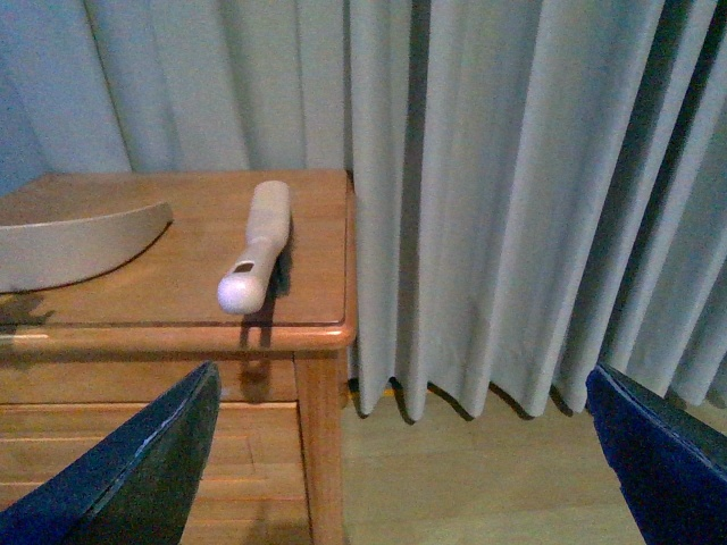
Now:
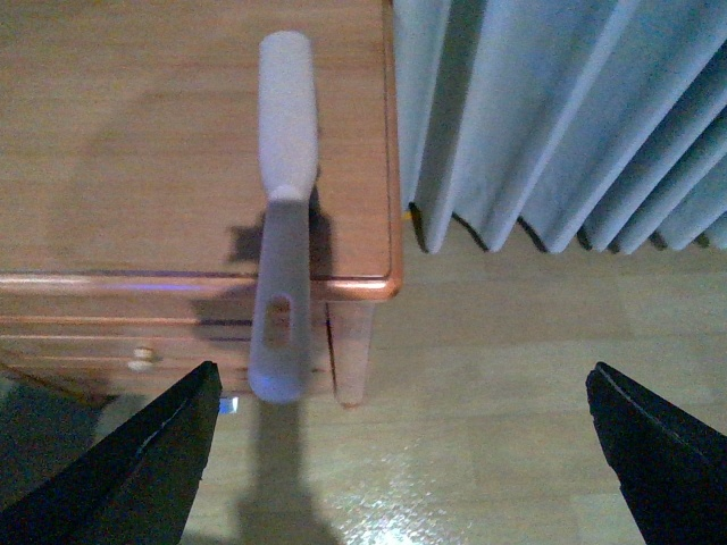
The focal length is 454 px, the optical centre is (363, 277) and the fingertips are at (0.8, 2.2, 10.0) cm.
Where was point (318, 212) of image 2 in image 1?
[289, 289]
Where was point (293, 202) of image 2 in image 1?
[264, 241]
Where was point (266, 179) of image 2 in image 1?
[248, 236]
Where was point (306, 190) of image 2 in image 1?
[274, 240]
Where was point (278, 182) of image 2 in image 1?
[256, 236]
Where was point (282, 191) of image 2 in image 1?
[257, 238]
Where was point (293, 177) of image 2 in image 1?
[266, 233]
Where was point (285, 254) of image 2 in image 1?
[254, 256]
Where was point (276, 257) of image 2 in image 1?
[247, 256]
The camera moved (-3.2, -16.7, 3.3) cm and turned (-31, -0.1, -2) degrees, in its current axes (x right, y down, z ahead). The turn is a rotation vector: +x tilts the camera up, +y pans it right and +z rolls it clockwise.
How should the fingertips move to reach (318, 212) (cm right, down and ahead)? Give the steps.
Match in image 1: (289, 289)
Lens distortion: small
Corrected for the turn = (289, 289) rotated by (31, 0.1, 2) degrees = (283, 17)
Shift in y = 17 - 212 = -195 px
Pixels from centre = 17 - 277 = -260 px
Depth = (focal length * move down - pixels from centre * move ahead) / shift = (454 * (-16.7) - (-260) * 3.3) / (-195) = (-7581.8 - (-858)) / (-195) = -6723.8 / (-195) = 34.5 cm
Right of the camera = (x - centre x) * depth / focal length = (318 - 363) * 34.5 / 454 = -3.4 cm
Down from the camera = (y - centre y) * depth / focal length = (212 - 277) * 34.5 / 454 = -4.9 cm
Offset = (right, down, depth) - fingertips = (-3.4, -4.9, 34.5) - (0.8, 2.2, 10.0) = (-4.2, -7.1, 24.5) cm
Between the fingers? no
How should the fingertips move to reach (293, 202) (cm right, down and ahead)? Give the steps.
Match in image 1: (264, 241)
Lens distortion: small
Corrected for the turn = (264, 241) rotated by (31, 0.1, 2) degrees = (249, -52)
Shift in y = -52 - 202 = -254 px
Pixels from centre = -52 - 277 = -329 px
Depth = (focal length * move down - pixels from centre * move ahead) / shift = (454 * (-16.7) - (-329) * 3.3) / (-254) = (-7581.8 - (-1085.7)) / (-254) = -6496.1 / (-254) = 25.6 cm
Right of the camera = (x - centre x) * depth / focal length = (293 - 363) * 25.6 / 454 = -3.9 cm
Down from the camera = (y - centre y) * depth / focal length = (202 - 277) * 25.6 / 454 = -4.2 cm
Offset = (right, down, depth) - fingertips = (-3.9, -4.2, 25.6) - (0.8, 2.2, 10.0) = (-4.7, -6.4, 15.6) cm
Between the fingers? no
